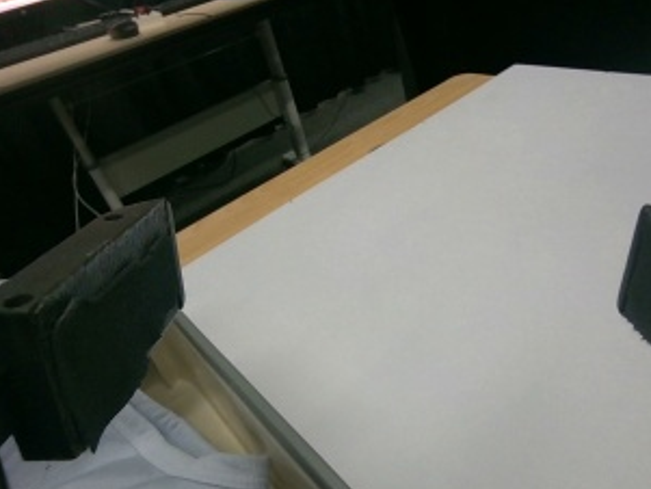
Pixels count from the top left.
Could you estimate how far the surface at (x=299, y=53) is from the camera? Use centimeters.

228.4

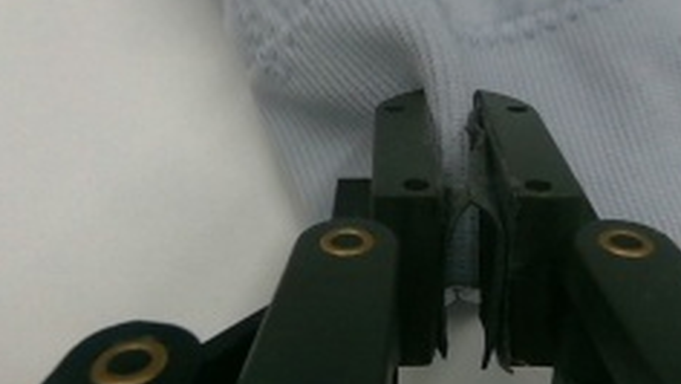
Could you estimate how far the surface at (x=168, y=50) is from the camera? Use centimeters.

14.7

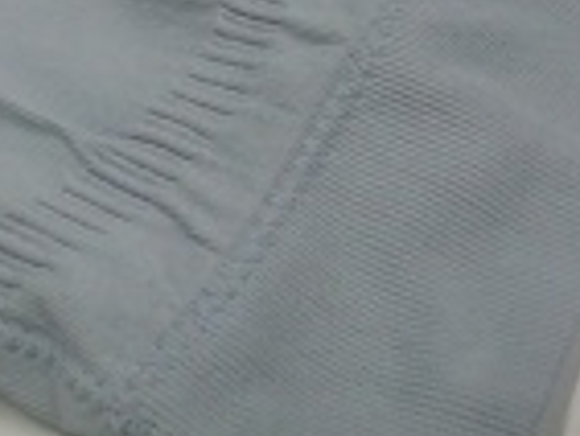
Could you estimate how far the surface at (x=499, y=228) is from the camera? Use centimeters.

17.1

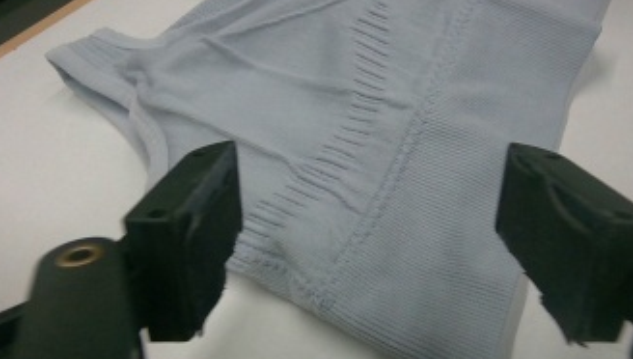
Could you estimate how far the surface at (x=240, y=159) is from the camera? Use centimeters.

18.3

